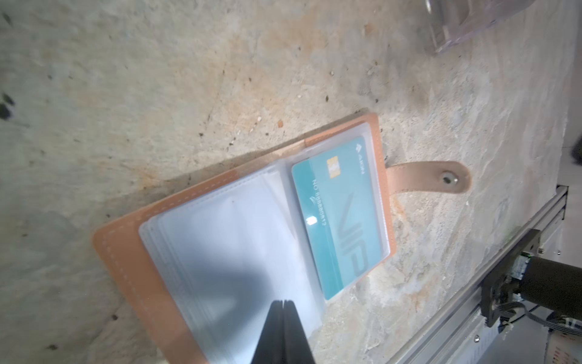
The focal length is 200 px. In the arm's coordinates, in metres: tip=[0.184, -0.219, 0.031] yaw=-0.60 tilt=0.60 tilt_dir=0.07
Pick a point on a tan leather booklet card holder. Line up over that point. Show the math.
Tan leather booklet card holder: at (118, 244)
Where the gripper would land: (261, 289)
Offset right in the picture ≈ -0.060 m
Offset up in the picture ≈ 0.033 m
Picture right, in the arm's axes = (cos(yaw), sin(yaw)) = (cos(-0.60), sin(-0.60)) = (0.825, -0.565)
Picture up, in the arm's axes = (-sin(yaw), cos(yaw)) = (0.565, 0.825)
Move = offset right * picture right + offset up * picture up = -0.060 * (0.825, -0.565) + 0.033 * (0.565, 0.825) = (-0.031, 0.061) m
New position = tip + move = (0.184, -0.219) + (-0.031, 0.061) = (0.153, -0.158) m
Distance to move = sqrt((-0.031)^2 + 0.061^2) = 0.068 m
Lined up before moving (within 0.02 m)? 0.068 >= 0.02, so no
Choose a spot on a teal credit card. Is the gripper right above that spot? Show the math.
Teal credit card: at (332, 180)
Where the gripper would land: (261, 289)
Offset right in the picture ≈ 0.045 m
Offset up in the picture ≈ 0.055 m
Picture right, in the arm's axes = (cos(yaw), sin(yaw)) = (cos(-0.60), sin(-0.60)) = (0.825, -0.565)
Picture up, in the arm's axes = (-sin(yaw), cos(yaw)) = (0.565, 0.825)
Move = offset right * picture right + offset up * picture up = 0.045 * (0.825, -0.565) + 0.055 * (0.565, 0.825) = (0.068, 0.020) m
New position = tip + move = (0.184, -0.219) + (0.068, 0.020) = (0.252, -0.199) m
Distance to move = sqrt(0.068^2 + 0.020^2) = 0.071 m
Lined up (within 0.02 m)? 0.071 >= 0.02, so no
